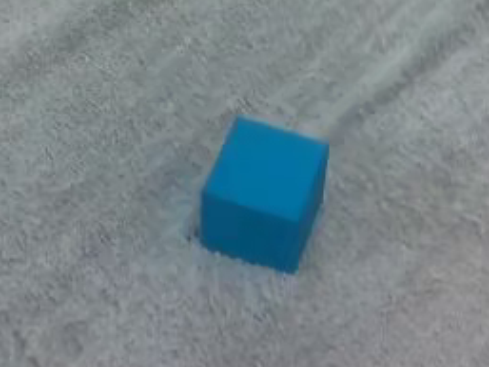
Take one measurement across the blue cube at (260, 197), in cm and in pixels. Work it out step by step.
Actual span ≈ 5.0 cm
Edges: (241, 257), (284, 129)
Span in the image = √((284 - 241)² + (257 - 129)²) = 135 px
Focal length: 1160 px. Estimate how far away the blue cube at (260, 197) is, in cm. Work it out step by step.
Depth = focal length × actual span / span in the image = 1160 × 5.0 / 135 = 43.0 cm
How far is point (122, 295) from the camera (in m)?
0.421
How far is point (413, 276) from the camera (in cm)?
42.9
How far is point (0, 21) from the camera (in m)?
0.500
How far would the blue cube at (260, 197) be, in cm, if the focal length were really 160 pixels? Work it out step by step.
Depth = focal length × actual span / span in the image = 160 × 5.0 / 135 = 5.9 cm
